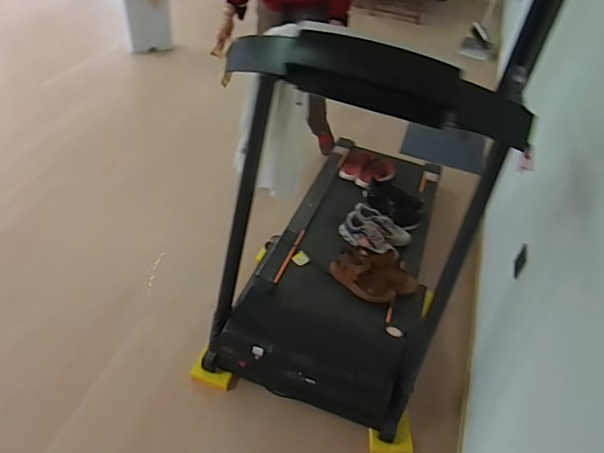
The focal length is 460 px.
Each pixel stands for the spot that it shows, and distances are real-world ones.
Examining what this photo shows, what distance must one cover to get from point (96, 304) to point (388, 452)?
4.444 ft

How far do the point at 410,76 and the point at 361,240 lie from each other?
3.695 ft

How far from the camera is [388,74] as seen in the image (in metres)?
0.883

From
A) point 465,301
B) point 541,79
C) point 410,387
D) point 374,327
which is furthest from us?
point 541,79

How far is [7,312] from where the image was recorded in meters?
1.845

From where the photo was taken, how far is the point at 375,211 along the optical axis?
6.800ft

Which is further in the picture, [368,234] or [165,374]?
[368,234]

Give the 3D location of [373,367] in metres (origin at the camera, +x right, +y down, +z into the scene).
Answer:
(0.226, 0.446, 1.458)

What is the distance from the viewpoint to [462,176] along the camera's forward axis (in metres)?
2.356

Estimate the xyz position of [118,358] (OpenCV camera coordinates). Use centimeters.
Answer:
(-69.9, 50.4, 176.8)

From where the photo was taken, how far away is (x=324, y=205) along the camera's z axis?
216.8 cm

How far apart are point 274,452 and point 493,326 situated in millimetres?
920

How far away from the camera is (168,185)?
2.526m

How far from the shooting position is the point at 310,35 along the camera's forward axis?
88.5cm

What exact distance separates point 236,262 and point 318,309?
36.5cm

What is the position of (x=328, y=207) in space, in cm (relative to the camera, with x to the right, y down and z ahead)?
(12.6, -9.1, 214.6)

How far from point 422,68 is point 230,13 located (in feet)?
5.952

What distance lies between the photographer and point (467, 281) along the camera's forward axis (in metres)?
1.928

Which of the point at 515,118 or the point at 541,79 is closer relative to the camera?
the point at 515,118

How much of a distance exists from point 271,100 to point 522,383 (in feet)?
3.369

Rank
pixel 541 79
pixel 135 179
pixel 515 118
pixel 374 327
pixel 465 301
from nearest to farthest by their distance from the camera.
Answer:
pixel 515 118 → pixel 374 327 → pixel 465 301 → pixel 541 79 → pixel 135 179

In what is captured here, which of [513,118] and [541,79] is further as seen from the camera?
[541,79]

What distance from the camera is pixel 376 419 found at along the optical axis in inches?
59.57
